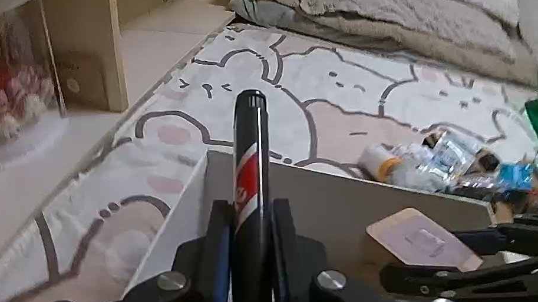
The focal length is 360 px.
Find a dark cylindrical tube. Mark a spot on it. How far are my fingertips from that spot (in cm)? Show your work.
Where the fingertips would meet: at (246, 214), depth ≈ 13.1 cm
Dark cylindrical tube: at (252, 261), depth ≈ 9.9 cm
Ahead = object depth - fingertip depth = 9.9 - 13.1 = -3.2 cm
Right of the fingertips ≈ 0.2 cm
Down from the fingertips ≈ 0.6 cm
Straight-line distance = √(ahead² + right² + down²) = √((-3.2)² + 0.2² + 0.6²) = 3.3 cm
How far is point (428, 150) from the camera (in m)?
0.503
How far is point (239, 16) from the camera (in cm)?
99.7
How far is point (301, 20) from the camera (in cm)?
92.7
